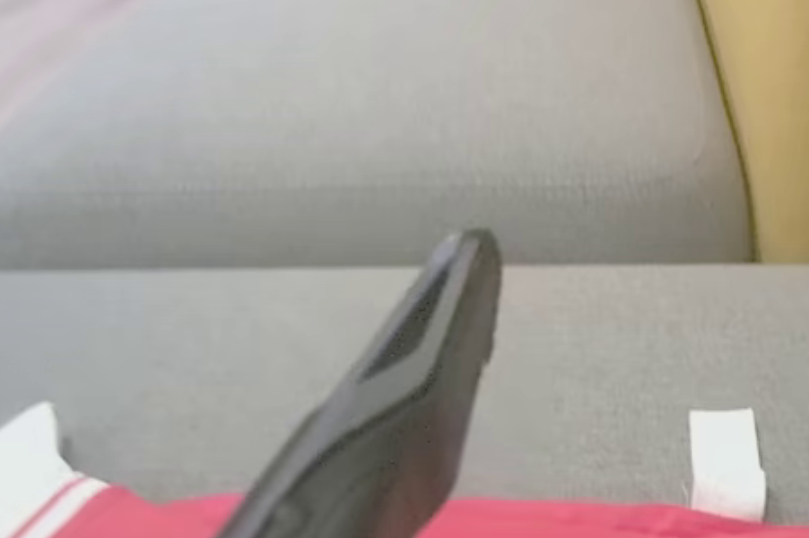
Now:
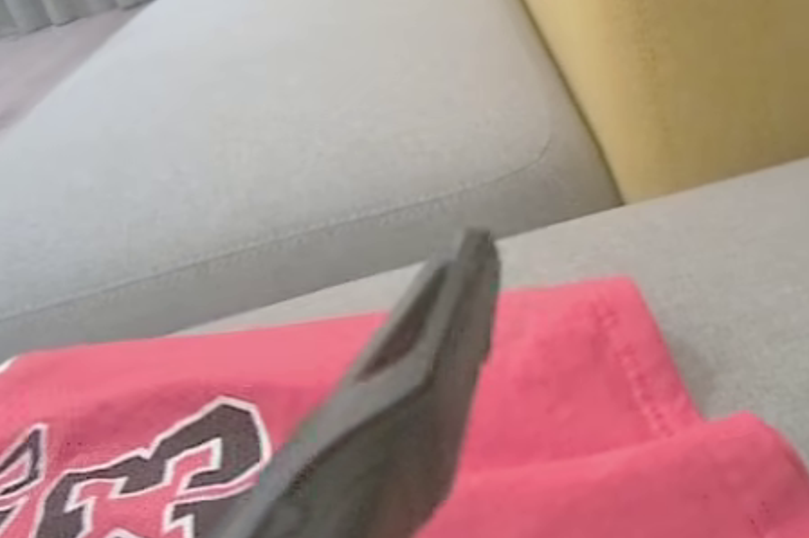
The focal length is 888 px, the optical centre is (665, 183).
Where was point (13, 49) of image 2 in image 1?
out of view
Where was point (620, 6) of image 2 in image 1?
out of view
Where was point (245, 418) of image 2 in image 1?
hidden
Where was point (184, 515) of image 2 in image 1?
out of view
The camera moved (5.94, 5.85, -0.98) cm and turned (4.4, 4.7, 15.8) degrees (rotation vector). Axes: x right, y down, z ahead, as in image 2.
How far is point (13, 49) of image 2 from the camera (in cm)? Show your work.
Same point in image 1: out of view, so can't triangulate
Depth by eye ≈ 308.2 cm
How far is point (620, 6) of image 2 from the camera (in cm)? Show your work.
Same point in image 1: out of view, so can't triangulate
Depth by eye ≈ 55.3 cm
